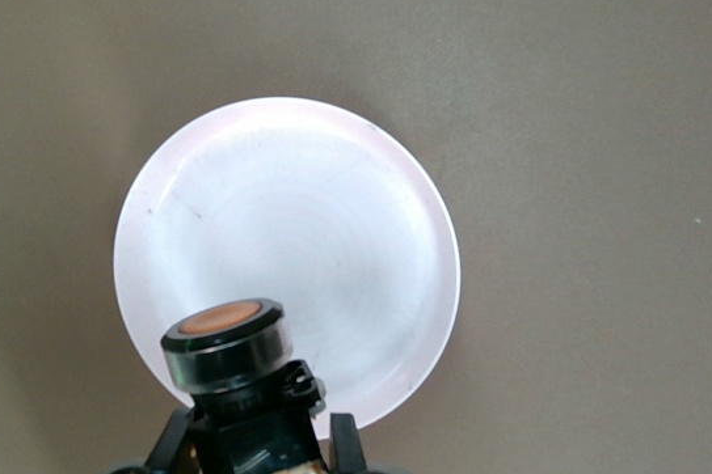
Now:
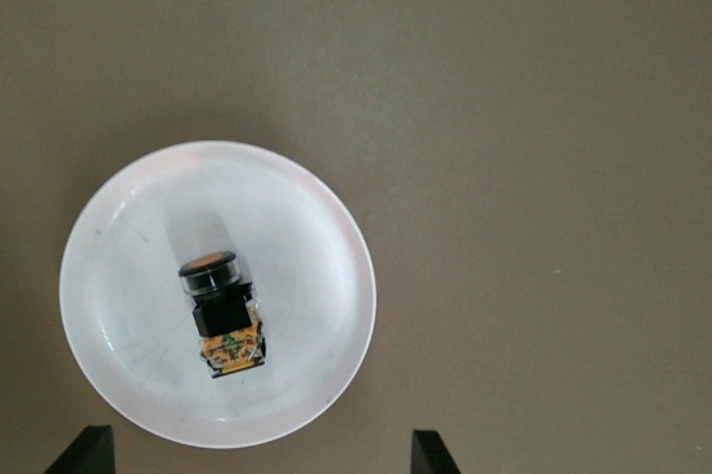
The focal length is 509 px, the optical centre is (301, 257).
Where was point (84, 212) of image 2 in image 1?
[133, 190]
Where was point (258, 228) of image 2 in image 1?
[320, 194]
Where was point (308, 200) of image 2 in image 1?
[374, 157]
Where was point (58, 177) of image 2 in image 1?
[107, 157]
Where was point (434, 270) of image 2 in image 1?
[532, 229]
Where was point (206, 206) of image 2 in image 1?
[260, 173]
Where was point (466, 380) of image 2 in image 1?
[579, 360]
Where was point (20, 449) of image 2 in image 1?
[93, 441]
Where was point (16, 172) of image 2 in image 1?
[67, 155]
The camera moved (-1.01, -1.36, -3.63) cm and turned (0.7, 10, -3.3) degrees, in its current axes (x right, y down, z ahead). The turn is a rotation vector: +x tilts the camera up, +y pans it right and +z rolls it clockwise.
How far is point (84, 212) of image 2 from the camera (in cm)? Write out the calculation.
Same point in image 1: (133, 190)
Lens distortion: small
Corrected for the turn = (133, 190) rotated by (-0.7, -10, 3.3) degrees = (32, 178)
Disparity in x = 32 − 84 = -52 px
Pixels from centre = 32 − 301 = -269 px
Depth = (focal length × move right − pixels from centre × move ahead) / disparity = (509 × (-1.01) − (-269) × (-3.63)) / (-52) = (-514.09 − 976.47) / (-52) = -1490.56 / (-52) = 28.7 cm
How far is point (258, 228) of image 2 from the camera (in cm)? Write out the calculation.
Same point in image 1: (320, 194)
Lens distortion: small
Corrected for the turn = (320, 194) rotated by (-0.7, -10, 3.3) degrees = (234, 198)
Disparity in y = 198 − 228 = -30 px
Pixels from centre = 198 − 257 = -59 px
Depth = (focal length × move down − pixels from centre × move ahead) / disparity = (509 × (-1.36) − (-59) × (-3.63)) / (-30) = (-692.24 − 214.17) / (-30) = -906.41 / (-30) = 30.2 cm
